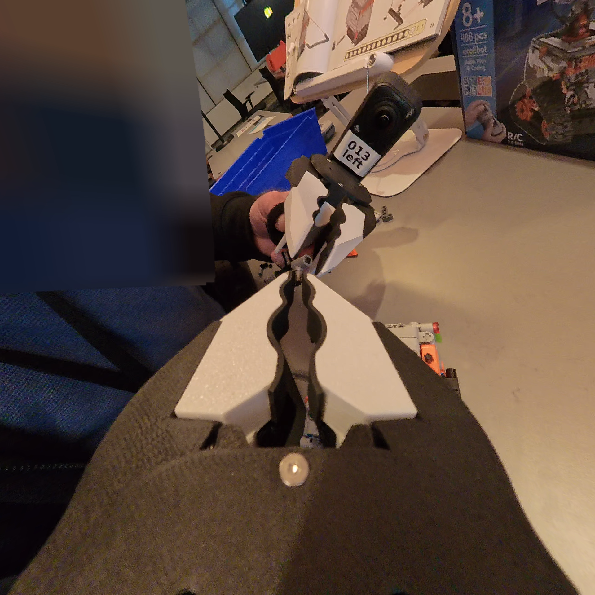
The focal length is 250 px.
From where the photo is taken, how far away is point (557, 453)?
0.171m

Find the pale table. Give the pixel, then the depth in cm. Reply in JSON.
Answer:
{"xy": [482, 257], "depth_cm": 27.8}

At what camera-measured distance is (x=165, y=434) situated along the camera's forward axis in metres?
0.059

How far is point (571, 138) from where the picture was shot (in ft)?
0.897

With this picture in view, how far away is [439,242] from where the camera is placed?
1.046 ft

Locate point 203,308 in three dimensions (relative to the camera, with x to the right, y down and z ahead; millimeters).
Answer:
(-121, 14, 321)

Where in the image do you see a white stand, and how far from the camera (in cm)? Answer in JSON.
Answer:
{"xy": [428, 162], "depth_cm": 41.4}

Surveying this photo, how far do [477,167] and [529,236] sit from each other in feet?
0.500

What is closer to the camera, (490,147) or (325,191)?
(325,191)

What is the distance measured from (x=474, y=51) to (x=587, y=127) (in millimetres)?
158

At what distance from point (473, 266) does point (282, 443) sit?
0.281 meters

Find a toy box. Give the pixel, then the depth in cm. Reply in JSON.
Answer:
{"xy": [531, 64], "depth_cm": 26.2}

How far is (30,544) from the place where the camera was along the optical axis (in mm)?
162

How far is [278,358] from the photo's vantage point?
0.079 meters

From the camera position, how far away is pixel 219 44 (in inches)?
196.83

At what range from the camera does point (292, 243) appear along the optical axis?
0.161 metres

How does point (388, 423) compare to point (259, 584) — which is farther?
point (388, 423)

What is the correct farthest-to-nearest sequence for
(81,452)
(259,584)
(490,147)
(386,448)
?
1. (490,147)
2. (81,452)
3. (386,448)
4. (259,584)

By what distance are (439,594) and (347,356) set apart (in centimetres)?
5.0

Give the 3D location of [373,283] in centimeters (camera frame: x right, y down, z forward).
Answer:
(10.3, -1.9, 33.8)
